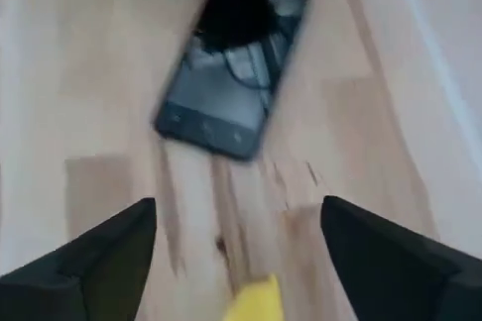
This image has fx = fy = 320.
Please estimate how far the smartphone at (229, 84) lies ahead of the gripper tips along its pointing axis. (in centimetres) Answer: 12.6 cm
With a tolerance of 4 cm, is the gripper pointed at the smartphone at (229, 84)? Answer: yes
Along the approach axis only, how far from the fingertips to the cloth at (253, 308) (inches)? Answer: 1.4 in
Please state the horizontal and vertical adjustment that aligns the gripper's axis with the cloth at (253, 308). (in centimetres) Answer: right: 1.1 cm; down: 7.7 cm
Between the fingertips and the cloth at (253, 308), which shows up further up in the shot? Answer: the fingertips
